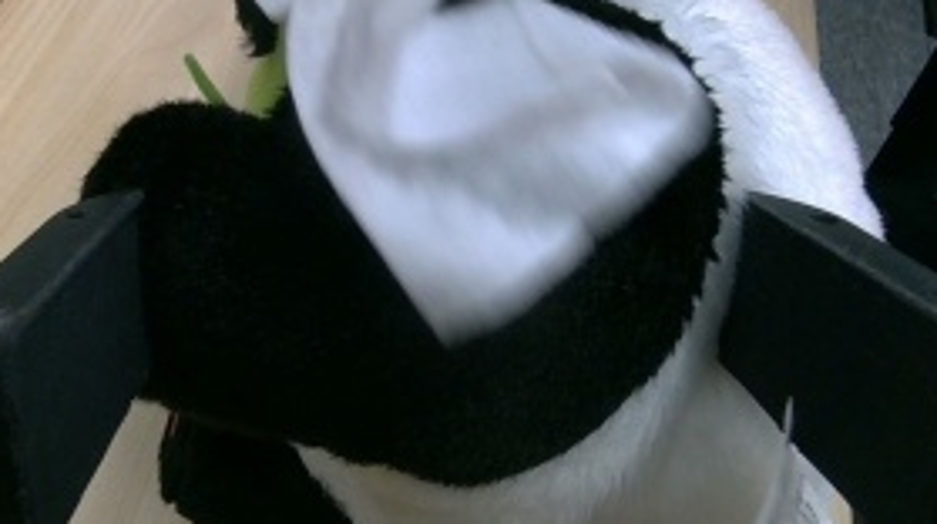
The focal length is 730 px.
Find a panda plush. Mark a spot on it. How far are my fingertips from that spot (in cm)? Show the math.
Where the fingertips would meet: at (438, 223), depth ≈ 11.2 cm
Panda plush: at (438, 236), depth ≈ 10.2 cm
Forward = object depth - fingertip depth = 10.2 - 11.2 = -1.0 cm
Right of the fingertips ≈ -0.1 cm
Down from the fingertips ≈ 0.1 cm
Straight-line distance = √(forward² + right² + down²) = √((-1.0)² + (-0.1)² + 0.1²) = 1.0 cm
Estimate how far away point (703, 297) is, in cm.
9.6
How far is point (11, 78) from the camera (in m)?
0.27
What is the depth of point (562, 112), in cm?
10.1
